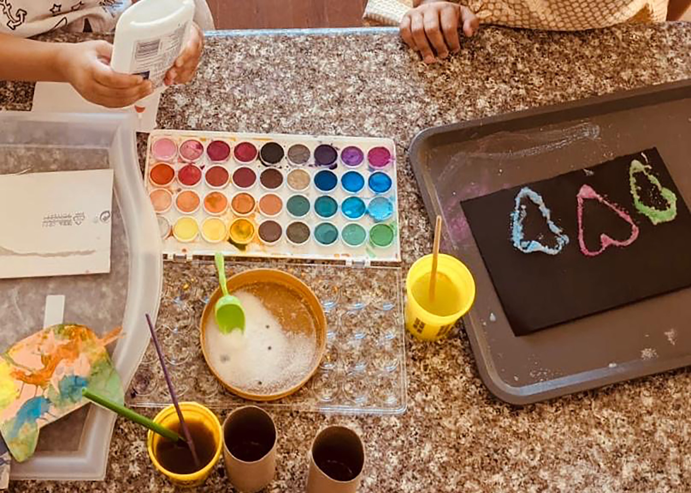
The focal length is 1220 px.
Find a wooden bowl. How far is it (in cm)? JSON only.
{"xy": [305, 299], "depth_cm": 113.7}
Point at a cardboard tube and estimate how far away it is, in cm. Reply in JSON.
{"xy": [249, 449], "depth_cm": 102.5}
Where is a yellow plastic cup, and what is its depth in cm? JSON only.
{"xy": [428, 319], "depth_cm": 109.4}
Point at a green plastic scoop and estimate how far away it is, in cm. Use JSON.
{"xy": [227, 304], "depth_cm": 109.5}
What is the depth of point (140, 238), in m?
1.16
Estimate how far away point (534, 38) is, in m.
1.32
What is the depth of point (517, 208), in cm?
121.3
